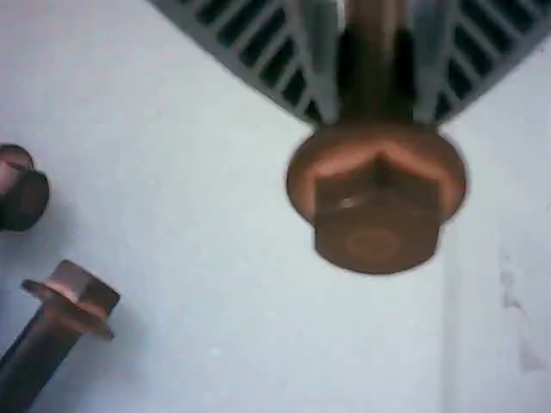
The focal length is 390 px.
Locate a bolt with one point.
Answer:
(374, 193)

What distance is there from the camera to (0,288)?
223 mm
